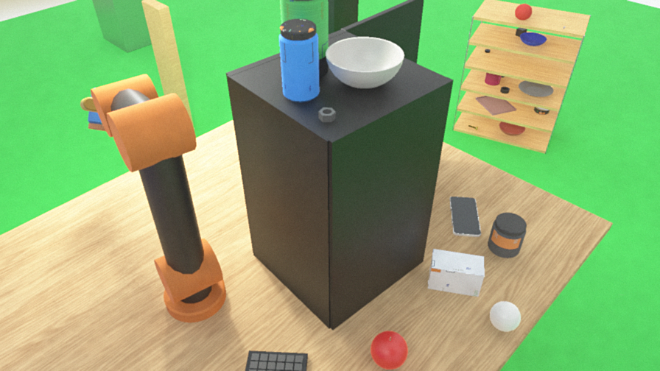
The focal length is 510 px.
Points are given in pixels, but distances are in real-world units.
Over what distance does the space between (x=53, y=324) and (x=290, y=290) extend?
21.84 inches

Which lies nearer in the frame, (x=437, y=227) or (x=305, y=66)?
(x=305, y=66)

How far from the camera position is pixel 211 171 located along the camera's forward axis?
5.351ft

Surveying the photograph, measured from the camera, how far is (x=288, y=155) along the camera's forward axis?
96.9 centimetres

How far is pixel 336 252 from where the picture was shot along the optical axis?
1022mm

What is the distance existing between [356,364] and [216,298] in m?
0.36

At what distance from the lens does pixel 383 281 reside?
123.5 centimetres

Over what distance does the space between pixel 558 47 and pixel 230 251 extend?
2.13 meters

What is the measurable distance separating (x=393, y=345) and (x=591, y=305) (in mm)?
1404

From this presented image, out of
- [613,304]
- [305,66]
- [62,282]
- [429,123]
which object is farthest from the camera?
[613,304]

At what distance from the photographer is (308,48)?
34.27 inches

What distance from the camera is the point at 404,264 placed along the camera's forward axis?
127.0 centimetres

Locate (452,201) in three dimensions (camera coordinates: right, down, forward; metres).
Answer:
(0.359, 0.046, 1.506)

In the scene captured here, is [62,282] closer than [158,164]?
No

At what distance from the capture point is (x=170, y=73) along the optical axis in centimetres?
277.3

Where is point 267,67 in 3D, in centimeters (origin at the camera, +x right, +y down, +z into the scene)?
(-12.8, -24.0, 104.4)

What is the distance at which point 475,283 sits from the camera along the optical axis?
1.22 m
